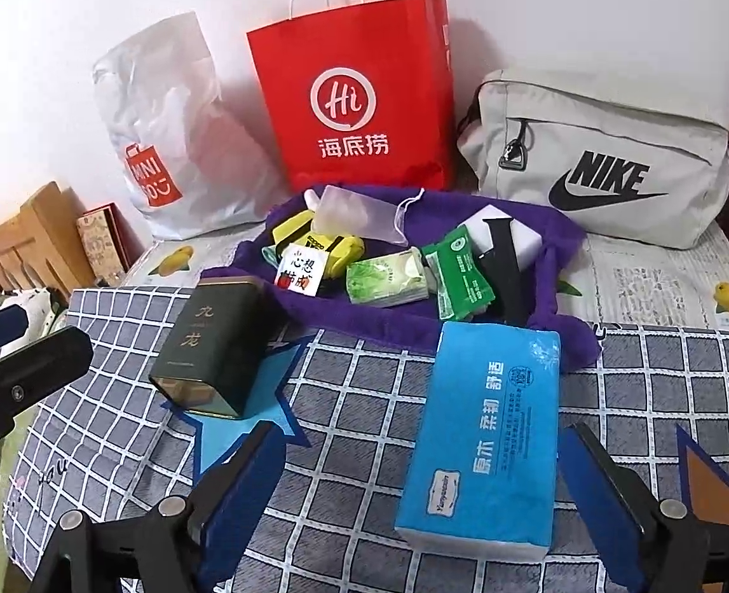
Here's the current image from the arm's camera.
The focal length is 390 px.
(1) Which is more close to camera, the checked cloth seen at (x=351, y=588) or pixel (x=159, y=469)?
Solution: Looks like the checked cloth seen at (x=351, y=588).
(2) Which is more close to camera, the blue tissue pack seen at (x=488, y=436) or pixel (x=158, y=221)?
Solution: Looks like the blue tissue pack seen at (x=488, y=436).
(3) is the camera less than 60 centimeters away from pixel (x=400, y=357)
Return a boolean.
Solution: True
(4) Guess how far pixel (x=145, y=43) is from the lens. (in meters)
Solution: Depth: 0.348 meters.
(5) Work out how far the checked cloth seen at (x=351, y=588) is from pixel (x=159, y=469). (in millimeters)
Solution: About 204 millimeters.
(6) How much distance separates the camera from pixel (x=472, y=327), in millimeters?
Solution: Maybe 273 millimeters.
